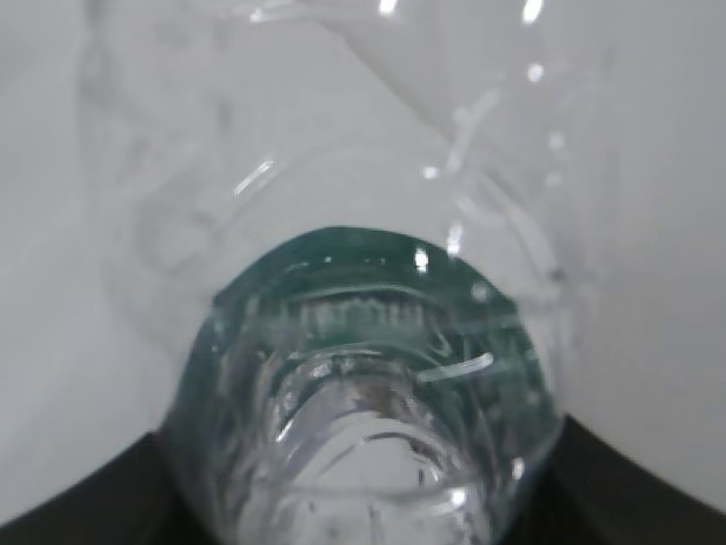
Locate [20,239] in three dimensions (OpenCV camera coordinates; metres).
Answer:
(-0.167, -0.016, 0.284)

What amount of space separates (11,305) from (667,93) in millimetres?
345

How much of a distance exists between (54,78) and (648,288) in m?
0.34

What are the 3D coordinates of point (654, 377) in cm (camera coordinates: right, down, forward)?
(13.9, 5.0, 27.8)

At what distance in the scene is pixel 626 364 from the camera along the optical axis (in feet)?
0.92

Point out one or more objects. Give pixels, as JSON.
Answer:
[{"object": "Nongfu Spring water bottle", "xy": [370, 392]}]

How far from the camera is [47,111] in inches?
12.36

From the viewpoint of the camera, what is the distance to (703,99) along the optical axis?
302 mm

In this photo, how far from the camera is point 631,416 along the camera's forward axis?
27.6 centimetres

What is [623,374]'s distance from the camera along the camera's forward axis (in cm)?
28.0

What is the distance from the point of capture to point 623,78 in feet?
1.03

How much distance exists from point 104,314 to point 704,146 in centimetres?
31.6

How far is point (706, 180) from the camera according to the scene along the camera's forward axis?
0.29 meters

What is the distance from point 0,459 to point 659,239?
315mm

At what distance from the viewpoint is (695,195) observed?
0.960 ft
